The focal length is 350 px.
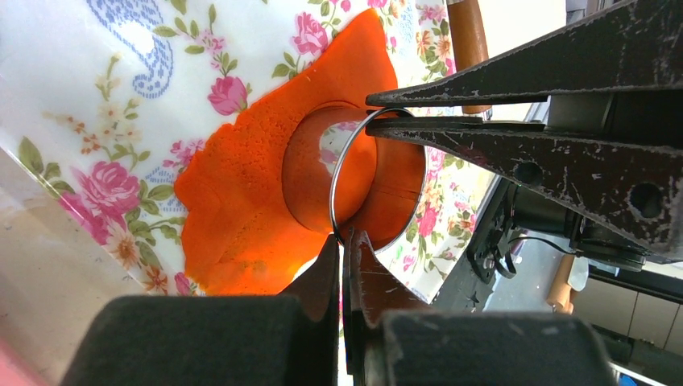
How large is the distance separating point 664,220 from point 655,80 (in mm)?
29

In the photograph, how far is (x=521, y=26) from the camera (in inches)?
13.19

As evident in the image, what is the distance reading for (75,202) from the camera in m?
0.097

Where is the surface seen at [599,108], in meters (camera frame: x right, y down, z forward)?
(0.065, -0.022, 0.089)

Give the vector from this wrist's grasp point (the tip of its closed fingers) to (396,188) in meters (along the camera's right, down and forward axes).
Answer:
(0.027, -0.022, 0.044)

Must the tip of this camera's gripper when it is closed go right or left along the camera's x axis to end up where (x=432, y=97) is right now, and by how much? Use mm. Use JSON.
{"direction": "right", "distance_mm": 32}

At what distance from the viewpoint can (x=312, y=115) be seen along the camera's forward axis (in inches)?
6.36

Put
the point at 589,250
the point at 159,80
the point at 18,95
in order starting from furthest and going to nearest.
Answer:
the point at 589,250 > the point at 159,80 > the point at 18,95

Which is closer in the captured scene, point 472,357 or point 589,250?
point 472,357

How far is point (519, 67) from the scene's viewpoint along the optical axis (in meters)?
0.103

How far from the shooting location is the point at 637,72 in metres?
0.075

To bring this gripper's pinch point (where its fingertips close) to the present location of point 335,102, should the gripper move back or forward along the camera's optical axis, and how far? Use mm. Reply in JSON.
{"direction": "forward", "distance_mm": 21}

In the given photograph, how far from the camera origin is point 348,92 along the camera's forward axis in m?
0.176

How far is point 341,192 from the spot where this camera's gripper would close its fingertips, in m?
0.043

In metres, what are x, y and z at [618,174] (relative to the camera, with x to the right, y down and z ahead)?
(0.063, -0.004, 0.080)

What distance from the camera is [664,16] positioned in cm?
7.0

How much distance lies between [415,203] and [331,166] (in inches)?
2.53

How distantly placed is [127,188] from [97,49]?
0.141ft

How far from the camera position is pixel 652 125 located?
80mm

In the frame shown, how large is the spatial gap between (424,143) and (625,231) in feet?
0.242

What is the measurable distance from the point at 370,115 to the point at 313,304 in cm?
9.7

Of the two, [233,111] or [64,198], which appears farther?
[233,111]

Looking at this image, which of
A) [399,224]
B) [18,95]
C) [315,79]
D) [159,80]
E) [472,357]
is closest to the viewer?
[472,357]

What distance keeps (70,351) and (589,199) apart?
0.535 feet

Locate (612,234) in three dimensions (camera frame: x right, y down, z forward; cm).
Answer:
(23.1, 3.6, 30.0)

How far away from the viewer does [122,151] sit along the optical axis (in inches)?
4.39

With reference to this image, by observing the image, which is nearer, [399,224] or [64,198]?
[64,198]
